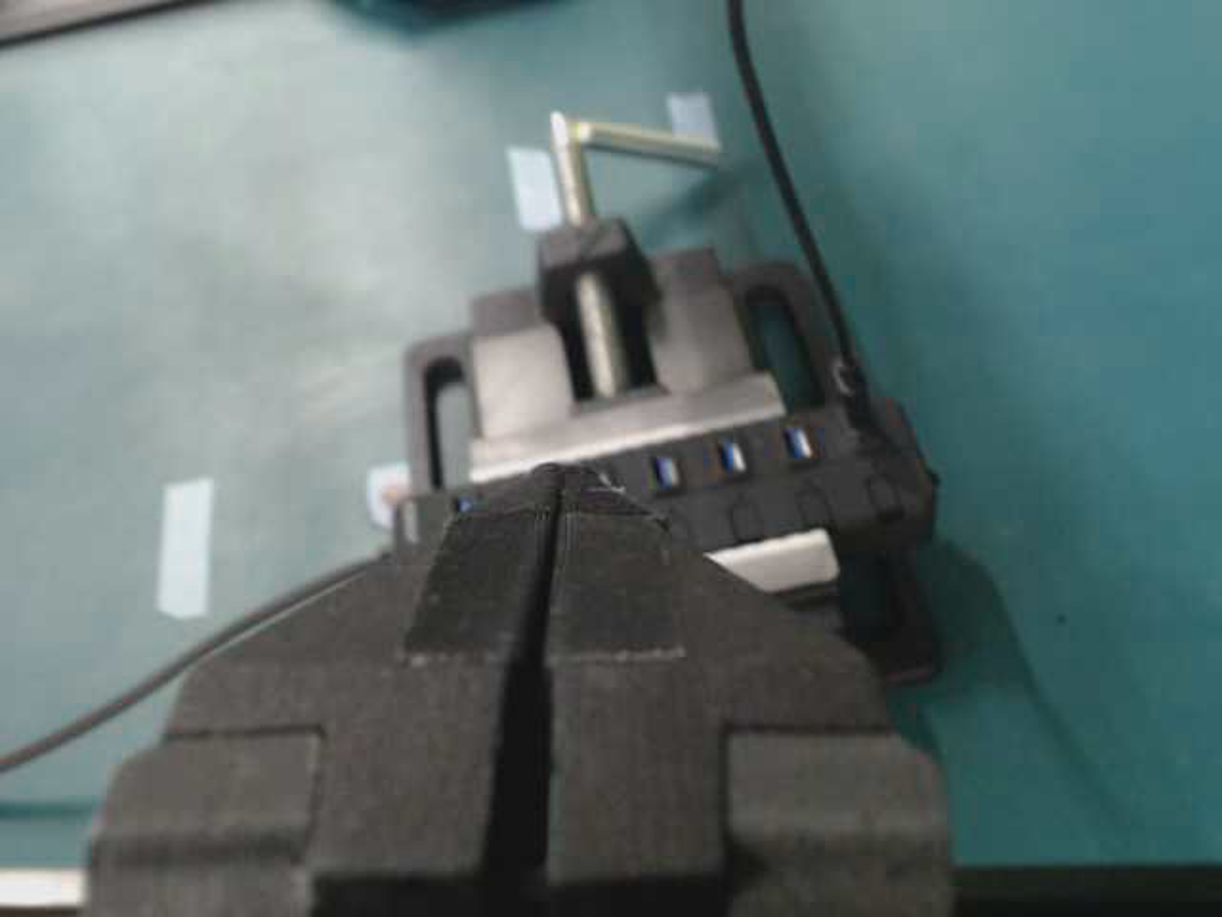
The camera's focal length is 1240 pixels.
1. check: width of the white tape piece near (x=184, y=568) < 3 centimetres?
yes
